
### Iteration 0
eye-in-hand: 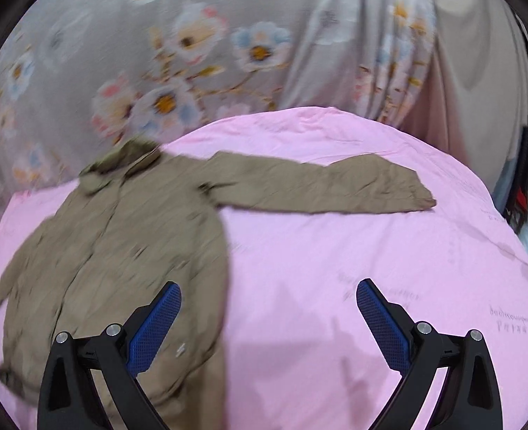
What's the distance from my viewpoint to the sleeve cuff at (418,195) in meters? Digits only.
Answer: 0.26
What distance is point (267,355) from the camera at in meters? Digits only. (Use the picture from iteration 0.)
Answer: 0.15

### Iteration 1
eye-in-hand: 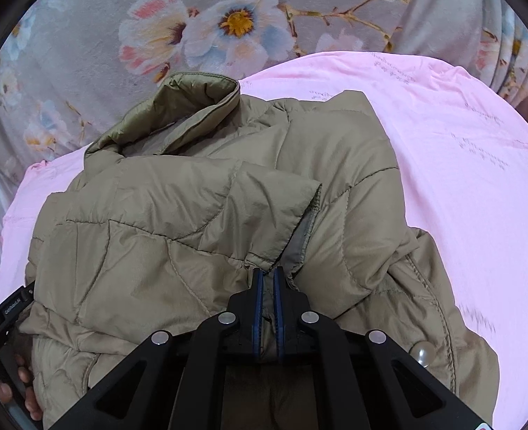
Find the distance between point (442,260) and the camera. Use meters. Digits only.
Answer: 0.09
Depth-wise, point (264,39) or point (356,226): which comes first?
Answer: point (356,226)
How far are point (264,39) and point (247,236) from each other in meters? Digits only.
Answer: 0.41

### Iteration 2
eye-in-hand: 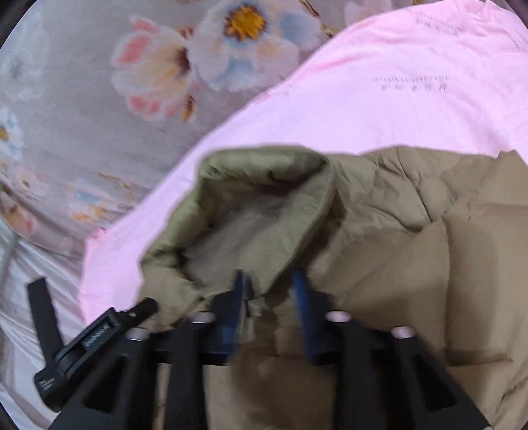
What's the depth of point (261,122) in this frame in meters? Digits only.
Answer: 0.30
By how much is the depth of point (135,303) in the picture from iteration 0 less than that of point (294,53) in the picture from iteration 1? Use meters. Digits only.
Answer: 0.19

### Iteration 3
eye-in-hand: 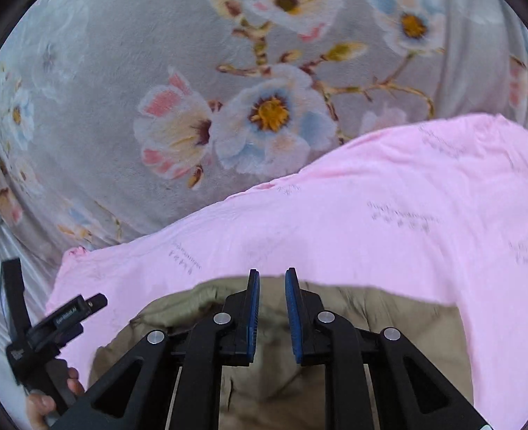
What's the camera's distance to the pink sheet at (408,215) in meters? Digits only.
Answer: 0.24
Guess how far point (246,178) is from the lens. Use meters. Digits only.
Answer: 0.42
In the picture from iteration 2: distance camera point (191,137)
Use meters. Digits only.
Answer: 0.41
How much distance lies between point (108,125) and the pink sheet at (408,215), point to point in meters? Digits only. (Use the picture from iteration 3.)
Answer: 0.51
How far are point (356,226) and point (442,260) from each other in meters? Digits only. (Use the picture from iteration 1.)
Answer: 0.06
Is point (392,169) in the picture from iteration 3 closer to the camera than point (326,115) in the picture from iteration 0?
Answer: yep
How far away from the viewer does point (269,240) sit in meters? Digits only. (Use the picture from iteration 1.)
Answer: 0.11
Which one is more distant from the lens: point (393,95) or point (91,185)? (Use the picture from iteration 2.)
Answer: point (91,185)
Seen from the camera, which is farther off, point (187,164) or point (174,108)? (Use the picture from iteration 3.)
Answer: point (187,164)
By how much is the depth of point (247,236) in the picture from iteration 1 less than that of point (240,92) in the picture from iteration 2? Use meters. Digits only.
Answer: 0.23
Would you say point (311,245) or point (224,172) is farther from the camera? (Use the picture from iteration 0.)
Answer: point (224,172)
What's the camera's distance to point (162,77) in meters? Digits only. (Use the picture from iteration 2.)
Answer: 0.28
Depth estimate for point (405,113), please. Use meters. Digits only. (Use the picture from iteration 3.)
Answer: 0.30
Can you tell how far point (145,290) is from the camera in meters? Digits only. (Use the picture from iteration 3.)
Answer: 0.35
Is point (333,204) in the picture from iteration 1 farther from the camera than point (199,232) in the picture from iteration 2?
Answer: nope
